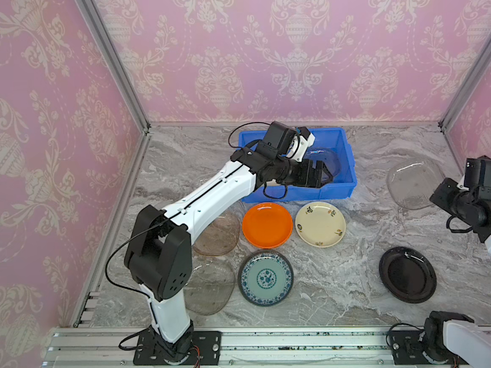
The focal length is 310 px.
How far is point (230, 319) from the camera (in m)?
0.801
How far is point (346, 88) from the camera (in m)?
1.141
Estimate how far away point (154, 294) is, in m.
0.496
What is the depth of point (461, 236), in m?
0.939
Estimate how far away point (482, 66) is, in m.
1.024
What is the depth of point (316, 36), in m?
0.984
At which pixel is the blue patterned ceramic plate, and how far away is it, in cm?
(266, 278), 85.8 cm
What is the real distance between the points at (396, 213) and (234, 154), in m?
0.612
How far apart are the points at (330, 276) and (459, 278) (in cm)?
35.3
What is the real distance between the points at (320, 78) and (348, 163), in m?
0.323
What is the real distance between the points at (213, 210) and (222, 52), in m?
0.668
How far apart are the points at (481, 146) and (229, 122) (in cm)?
91.3
